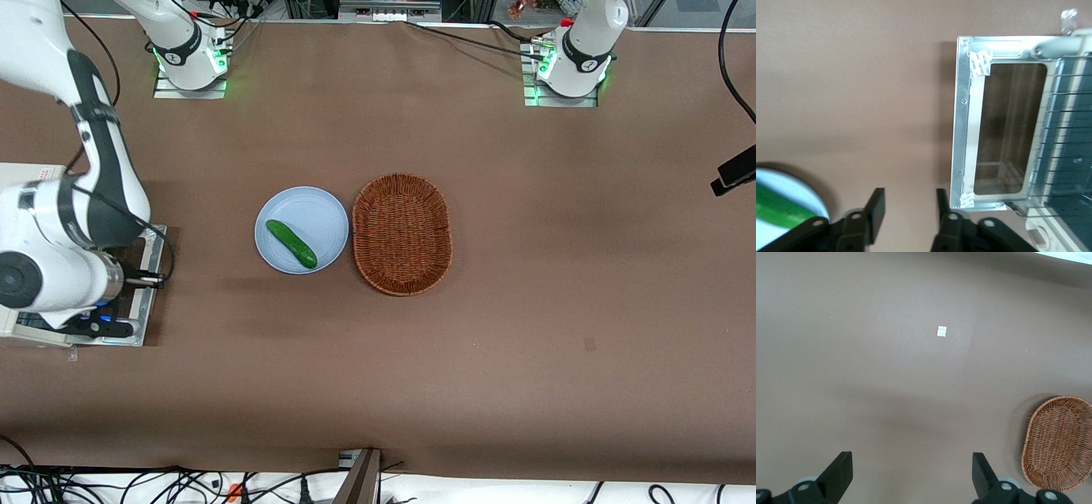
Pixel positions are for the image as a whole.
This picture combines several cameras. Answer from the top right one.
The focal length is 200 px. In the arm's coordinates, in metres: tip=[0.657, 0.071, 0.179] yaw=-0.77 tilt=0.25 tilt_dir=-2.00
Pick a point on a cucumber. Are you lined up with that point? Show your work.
Cucumber: at (777, 204)
Going straight down, the gripper lands at: (910, 118)
Offset right in the picture ≈ -0.231 m
Offset up in the picture ≈ -0.134 m
Picture right, in the arm's axes = (cos(yaw), sin(yaw)) = (cos(-0.77), sin(-0.77)) = (0.718, -0.696)
Picture up, in the arm's axes = (-sin(yaw), cos(yaw)) = (0.696, 0.718)
Move = offset right · picture right + offset up · picture up = -0.231 · (0.718, -0.696) + (-0.134) · (0.696, 0.718) = (-0.259, 0.065) m
Target = tip + move = (0.657, 0.071) + (-0.259, 0.065) = (0.398, 0.136) m
Length of the move = √((-0.259)² + 0.065²) = 0.267 m
Lined up (within 0.02 m)? 0.267 ≥ 0.02, so no
